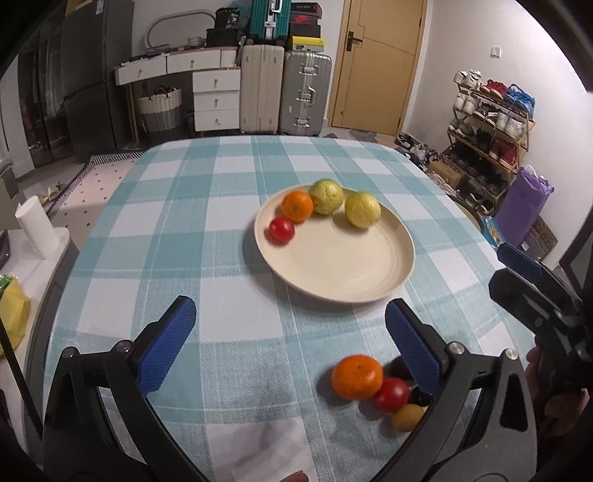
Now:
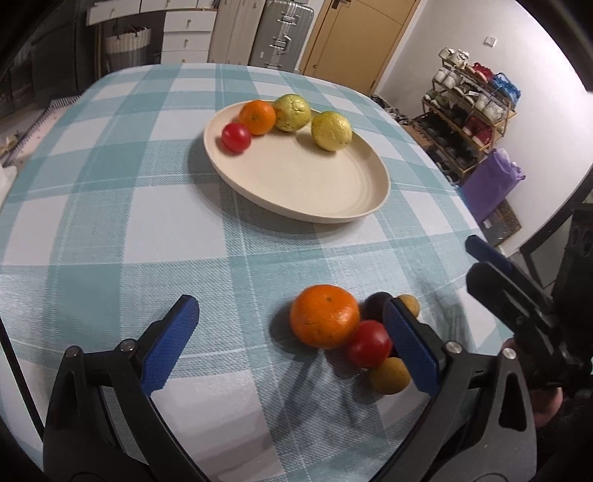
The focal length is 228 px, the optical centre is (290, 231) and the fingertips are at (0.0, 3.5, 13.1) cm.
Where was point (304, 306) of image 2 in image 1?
[340, 371]
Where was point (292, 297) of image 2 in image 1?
[333, 364]
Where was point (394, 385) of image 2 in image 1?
[410, 423]
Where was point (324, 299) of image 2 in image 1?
[355, 366]
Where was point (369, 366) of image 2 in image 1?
[391, 411]
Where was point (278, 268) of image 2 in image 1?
[323, 342]
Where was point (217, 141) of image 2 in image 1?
[265, 232]
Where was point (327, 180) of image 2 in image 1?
[361, 260]
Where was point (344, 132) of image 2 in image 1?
[373, 212]
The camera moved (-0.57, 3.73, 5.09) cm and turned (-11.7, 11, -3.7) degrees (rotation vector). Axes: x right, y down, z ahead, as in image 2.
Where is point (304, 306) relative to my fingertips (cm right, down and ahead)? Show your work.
Same point in image 1: (340, 371)
Lens distortion: too large to triangulate
Depth ≈ 12.8 cm
Right of the camera ≈ 0.8 cm
Down from the camera ≈ 4.4 cm
Offset = (right, down, depth) - fingertips = (0.8, 4.4, 12.8) - (0.0, 3.5, 13.1) = (0.8, 0.9, -0.3) cm
If I closed now, would that point be between the fingertips? yes
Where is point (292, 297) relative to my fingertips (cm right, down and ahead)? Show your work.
Same point in image 1: (333, 364)
Lens distortion: too large to triangulate
Depth ≈ 16.2 cm
Right of the camera = (x - centre x) * depth / focal length = (292 - 290) * 16.2 / 228 = 0.1 cm
Down from the camera = (y - centre y) * depth / focal length = (297 - 231) * 16.2 / 228 = 4.7 cm
Offset = (right, down, depth) - fingertips = (0.1, 4.7, 16.2) - (0.0, 3.5, 13.1) = (0.1, 1.2, 3.1) cm
If I closed now, would that point be between the fingertips? no
